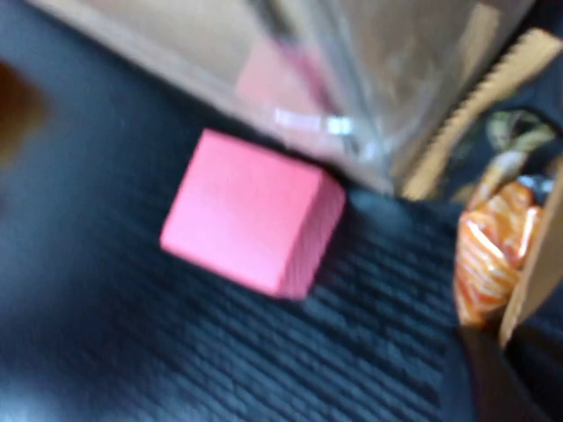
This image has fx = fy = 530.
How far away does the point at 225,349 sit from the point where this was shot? 0.19 m.
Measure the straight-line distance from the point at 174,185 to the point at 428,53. 0.12 m.
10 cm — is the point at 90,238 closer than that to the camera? Nope.
